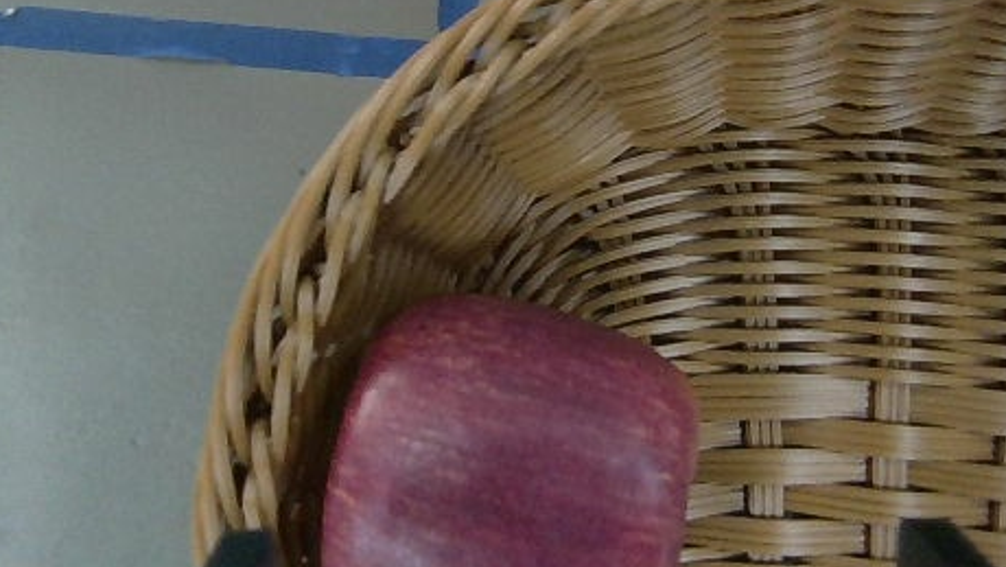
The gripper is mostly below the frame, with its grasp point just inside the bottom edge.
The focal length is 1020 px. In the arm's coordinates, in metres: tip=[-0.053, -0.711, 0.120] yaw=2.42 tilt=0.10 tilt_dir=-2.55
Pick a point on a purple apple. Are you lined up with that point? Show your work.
Purple apple: at (512, 465)
Spot straight below the gripper: (571, 512)
Error right in the picture: about -0.010 m
Error up in the picture: about 0.008 m
Picture right, in the arm's axes = (cos(yaw), sin(yaw)) = (cos(2.42), sin(2.42)) = (-0.751, 0.661)
Picture up, in the arm's axes = (-sin(yaw), cos(yaw)) = (-0.661, -0.751)
Move = error right * picture right + error up * picture up = -0.010 * (-0.751, 0.661) + 0.008 * (-0.661, -0.751) = (0.002, -0.013) m
Target = tip + move = (-0.053, -0.711) + (0.002, -0.013) = (-0.051, -0.724) m
Length of the move = sqrt(0.002^2 + (-0.013)^2) = 0.013 m
Lined up (within 0.02 m)? 0.013 < 0.02, so yes
